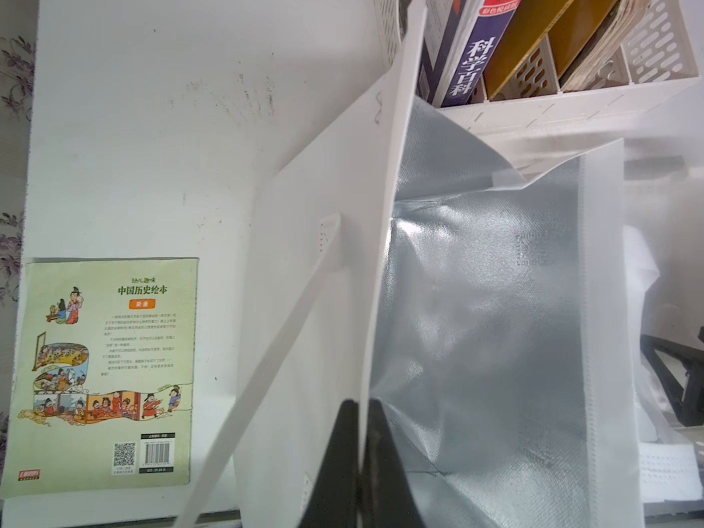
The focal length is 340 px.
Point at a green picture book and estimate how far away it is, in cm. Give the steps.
Pixel: (99, 419)
Opposite edges: (14, 375), (192, 381)
Span in pixels = √((192 - 14)² + (381 - 375)²) = 178 px
Real span ≈ 19.6 cm
Distance = focal length · real span / span in pixels = 340 · 19.6 / 178 = 37.4 cm
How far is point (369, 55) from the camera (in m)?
0.44
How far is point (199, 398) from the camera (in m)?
0.38
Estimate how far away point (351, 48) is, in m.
0.45
